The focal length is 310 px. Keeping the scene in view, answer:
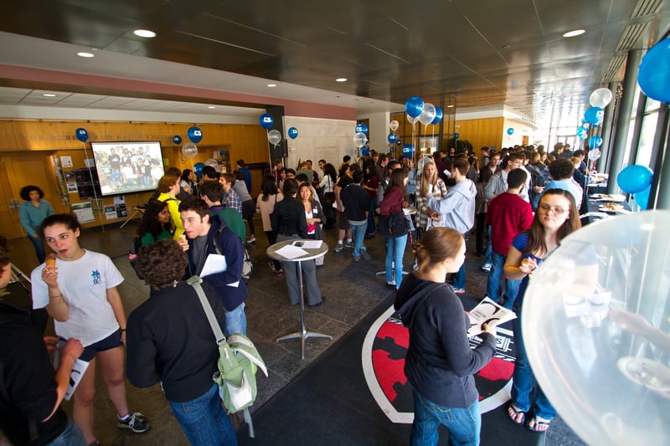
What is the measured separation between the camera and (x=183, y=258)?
57.7 inches

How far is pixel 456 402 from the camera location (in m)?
1.35

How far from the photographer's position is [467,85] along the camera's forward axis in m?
8.11

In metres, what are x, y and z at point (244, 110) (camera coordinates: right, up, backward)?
(-3.03, 3.80, -10.41)

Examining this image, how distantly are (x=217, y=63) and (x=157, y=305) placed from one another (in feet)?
15.8

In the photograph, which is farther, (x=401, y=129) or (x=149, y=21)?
(x=401, y=129)

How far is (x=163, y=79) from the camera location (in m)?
6.23

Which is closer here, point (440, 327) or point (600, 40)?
point (440, 327)

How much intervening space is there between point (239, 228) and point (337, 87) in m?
5.28

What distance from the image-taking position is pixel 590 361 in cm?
62

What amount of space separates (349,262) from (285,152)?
5486 mm

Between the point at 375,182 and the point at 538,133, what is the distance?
32.0 metres

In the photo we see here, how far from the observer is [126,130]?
9.48 meters

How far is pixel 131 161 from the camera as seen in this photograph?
9594 mm

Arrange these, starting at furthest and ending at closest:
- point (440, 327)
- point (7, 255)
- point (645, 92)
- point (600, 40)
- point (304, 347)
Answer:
point (600, 40)
point (304, 347)
point (645, 92)
point (7, 255)
point (440, 327)

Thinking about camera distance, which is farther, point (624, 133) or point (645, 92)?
point (624, 133)

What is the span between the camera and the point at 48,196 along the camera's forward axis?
8.74 metres

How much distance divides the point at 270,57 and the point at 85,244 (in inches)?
249

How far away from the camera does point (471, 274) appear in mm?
4555

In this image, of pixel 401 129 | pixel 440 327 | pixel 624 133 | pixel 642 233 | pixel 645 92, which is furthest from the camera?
pixel 401 129

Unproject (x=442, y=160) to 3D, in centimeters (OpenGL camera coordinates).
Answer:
(276, 161, -795)

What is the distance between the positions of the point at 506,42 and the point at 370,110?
385 inches

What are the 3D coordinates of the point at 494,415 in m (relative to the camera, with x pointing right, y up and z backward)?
(1.13, -1.36, -2.19)
